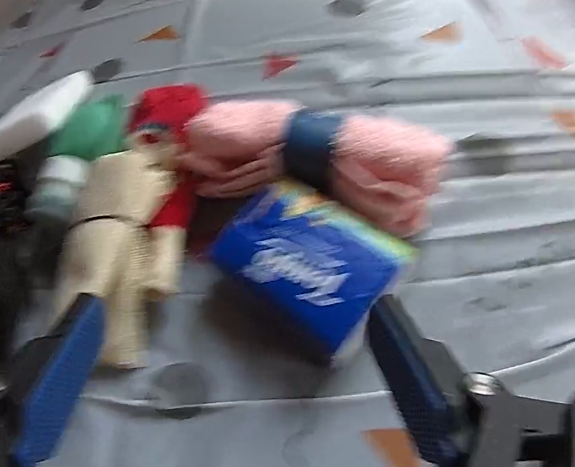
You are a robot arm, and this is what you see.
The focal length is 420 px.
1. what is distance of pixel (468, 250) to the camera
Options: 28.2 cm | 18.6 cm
18.6 cm
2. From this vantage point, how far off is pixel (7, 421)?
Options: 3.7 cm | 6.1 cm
6.1 cm
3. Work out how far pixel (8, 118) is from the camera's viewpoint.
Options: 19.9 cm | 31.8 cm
19.9 cm
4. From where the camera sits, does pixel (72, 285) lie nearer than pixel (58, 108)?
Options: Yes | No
Yes
